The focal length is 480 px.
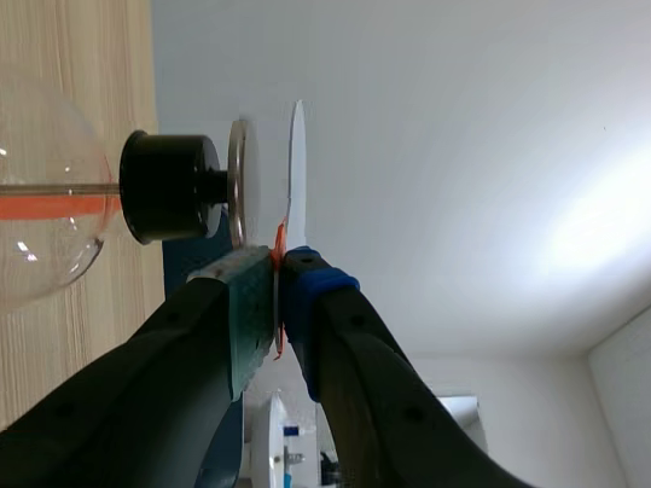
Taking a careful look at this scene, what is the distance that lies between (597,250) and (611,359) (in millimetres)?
1057

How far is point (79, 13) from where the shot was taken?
0.37 m

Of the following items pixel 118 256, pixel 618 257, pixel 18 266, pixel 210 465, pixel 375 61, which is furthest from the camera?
pixel 618 257

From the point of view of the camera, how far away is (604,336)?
98.41 inches

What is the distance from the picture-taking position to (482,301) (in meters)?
2.12

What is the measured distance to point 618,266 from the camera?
6.206 ft

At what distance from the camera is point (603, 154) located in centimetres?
134.6

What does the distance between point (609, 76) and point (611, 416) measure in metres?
2.09

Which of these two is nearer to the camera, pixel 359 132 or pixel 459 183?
pixel 359 132

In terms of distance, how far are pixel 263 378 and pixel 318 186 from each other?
5.266 ft

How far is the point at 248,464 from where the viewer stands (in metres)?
2.23

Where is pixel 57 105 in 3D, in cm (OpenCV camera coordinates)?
(-18.9, -9.8, 33.1)

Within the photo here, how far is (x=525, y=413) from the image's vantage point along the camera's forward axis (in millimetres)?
2581

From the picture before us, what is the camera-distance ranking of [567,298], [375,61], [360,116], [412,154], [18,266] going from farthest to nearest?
[567,298] > [412,154] > [360,116] > [375,61] > [18,266]

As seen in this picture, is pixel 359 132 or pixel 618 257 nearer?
pixel 359 132

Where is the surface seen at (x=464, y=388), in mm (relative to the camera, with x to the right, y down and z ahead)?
(787, 819, 2658)

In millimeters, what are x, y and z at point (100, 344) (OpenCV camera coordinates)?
(-183, 82, 381)

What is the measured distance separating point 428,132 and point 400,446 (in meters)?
1.25

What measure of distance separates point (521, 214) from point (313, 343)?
161.3 cm

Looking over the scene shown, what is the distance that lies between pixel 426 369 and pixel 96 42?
2.60 meters

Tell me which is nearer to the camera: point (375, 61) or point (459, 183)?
point (375, 61)

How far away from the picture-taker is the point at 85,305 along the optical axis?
1.175 feet

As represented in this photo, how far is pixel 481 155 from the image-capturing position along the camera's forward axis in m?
1.33
